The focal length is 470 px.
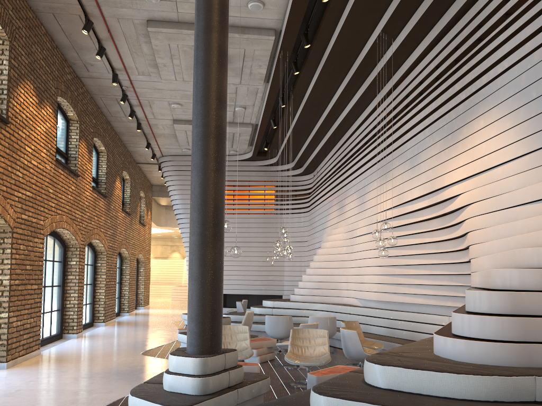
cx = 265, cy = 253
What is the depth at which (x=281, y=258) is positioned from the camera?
57.1ft

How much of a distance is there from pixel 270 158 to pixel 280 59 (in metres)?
7.78

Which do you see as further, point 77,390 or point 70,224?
point 70,224

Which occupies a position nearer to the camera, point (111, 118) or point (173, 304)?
point (111, 118)

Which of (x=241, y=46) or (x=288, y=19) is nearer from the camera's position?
(x=288, y=19)

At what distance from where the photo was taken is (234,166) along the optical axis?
696 inches

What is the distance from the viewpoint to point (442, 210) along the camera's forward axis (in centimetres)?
705

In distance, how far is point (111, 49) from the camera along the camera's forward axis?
9.57 meters

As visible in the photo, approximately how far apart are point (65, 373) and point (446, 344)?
5.83 m

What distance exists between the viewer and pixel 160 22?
8.45 meters

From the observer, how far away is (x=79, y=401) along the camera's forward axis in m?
5.57

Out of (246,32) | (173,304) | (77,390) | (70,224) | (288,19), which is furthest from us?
(173,304)

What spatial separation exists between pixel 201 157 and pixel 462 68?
3.92 metres

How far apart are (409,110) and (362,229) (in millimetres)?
3046

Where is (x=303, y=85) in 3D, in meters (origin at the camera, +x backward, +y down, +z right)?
(-10.73, -3.86, 0.86)

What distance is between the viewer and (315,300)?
39.6 feet

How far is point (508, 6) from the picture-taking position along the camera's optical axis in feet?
17.8

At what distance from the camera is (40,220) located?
8.76m

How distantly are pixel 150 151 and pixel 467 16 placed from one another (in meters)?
13.0

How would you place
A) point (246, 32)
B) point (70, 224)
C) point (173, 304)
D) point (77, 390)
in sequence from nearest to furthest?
point (77, 390)
point (246, 32)
point (70, 224)
point (173, 304)

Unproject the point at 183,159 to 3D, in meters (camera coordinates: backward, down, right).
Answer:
(-17.73, -3.58, -3.12)

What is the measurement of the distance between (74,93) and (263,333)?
7.16m

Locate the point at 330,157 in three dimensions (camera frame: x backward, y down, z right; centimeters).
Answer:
(-1428, -295, 197)
